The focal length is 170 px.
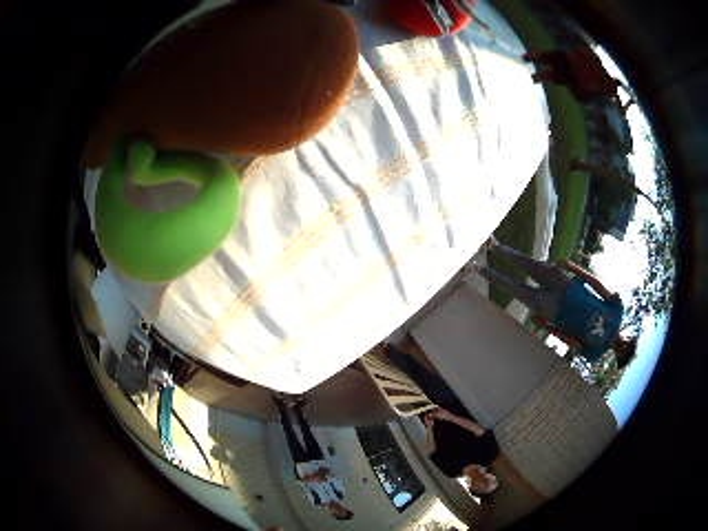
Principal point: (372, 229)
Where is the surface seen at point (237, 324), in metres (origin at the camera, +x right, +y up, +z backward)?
(-0.116, -0.069, -0.115)

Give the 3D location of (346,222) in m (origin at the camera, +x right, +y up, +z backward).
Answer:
(-0.017, 0.018, -0.123)

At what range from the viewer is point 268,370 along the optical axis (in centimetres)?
14.8

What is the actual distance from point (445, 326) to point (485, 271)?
0.628 meters

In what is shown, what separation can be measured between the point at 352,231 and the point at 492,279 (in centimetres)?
162.8

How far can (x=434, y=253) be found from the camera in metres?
0.175

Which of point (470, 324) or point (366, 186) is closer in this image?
point (366, 186)

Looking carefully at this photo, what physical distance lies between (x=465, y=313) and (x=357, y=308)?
162.7 centimetres

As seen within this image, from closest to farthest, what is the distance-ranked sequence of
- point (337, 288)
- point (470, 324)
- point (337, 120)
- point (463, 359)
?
1. point (337, 120)
2. point (337, 288)
3. point (463, 359)
4. point (470, 324)

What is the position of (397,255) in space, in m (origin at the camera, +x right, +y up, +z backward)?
(0.026, -0.009, -0.154)

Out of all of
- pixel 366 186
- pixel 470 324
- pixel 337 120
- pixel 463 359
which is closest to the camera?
pixel 337 120

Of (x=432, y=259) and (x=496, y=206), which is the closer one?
(x=432, y=259)

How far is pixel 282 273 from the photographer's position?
0.384ft

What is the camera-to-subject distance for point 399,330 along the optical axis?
4.990 feet

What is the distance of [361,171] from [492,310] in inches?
67.52

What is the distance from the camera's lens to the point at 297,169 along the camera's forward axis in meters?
0.096

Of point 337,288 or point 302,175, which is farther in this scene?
point 337,288

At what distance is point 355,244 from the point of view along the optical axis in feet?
0.435

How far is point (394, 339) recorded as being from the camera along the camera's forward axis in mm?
1556

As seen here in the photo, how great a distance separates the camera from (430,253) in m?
0.172

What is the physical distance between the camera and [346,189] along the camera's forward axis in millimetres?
113

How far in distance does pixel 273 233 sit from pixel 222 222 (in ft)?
0.157

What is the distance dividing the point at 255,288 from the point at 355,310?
0.306 ft
